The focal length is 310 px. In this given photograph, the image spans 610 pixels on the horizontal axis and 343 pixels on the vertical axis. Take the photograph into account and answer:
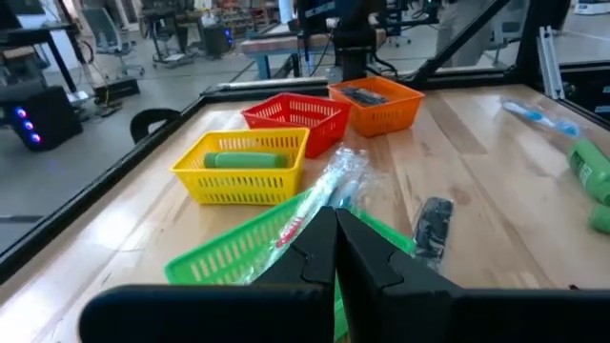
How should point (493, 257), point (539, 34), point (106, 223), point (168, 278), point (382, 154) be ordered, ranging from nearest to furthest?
point (168, 278), point (493, 257), point (106, 223), point (382, 154), point (539, 34)

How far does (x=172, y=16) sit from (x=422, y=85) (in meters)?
4.672

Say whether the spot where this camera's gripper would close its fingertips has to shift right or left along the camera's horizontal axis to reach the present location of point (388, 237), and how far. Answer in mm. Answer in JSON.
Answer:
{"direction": "right", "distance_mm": 50}

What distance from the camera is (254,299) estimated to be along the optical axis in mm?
34

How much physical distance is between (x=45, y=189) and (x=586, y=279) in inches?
111.77

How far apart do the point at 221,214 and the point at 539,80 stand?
0.678m

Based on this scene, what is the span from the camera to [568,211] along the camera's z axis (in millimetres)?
316

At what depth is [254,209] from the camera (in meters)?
0.372

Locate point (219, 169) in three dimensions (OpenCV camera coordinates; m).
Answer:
(-0.109, -0.006, 0.385)

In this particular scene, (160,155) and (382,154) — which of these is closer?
(382,154)

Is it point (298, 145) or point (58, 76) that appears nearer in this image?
point (298, 145)

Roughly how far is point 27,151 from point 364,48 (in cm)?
345.5

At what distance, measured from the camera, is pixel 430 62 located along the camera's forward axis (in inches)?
26.58

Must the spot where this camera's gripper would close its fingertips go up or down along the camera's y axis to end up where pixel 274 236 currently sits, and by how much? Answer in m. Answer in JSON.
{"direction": "down", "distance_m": 0.036}

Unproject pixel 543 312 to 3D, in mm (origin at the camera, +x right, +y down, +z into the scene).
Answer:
(27, 16, 35)

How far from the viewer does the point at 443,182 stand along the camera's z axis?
38.2 centimetres

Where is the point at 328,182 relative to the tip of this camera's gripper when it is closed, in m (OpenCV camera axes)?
(0.009, -0.012, 0.164)

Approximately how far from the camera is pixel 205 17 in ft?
14.293

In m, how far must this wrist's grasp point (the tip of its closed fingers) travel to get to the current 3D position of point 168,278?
0.166

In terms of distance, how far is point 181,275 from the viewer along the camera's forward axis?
0.760 feet

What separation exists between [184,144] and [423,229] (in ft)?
1.441

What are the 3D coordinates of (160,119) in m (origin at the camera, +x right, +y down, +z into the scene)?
(-0.294, -0.110, 0.617)

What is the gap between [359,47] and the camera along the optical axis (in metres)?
0.660

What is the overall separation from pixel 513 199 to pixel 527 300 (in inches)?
14.45

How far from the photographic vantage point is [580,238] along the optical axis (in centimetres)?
28.4

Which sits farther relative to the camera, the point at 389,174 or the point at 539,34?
the point at 539,34

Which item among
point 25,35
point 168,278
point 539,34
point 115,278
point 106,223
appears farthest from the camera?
point 25,35
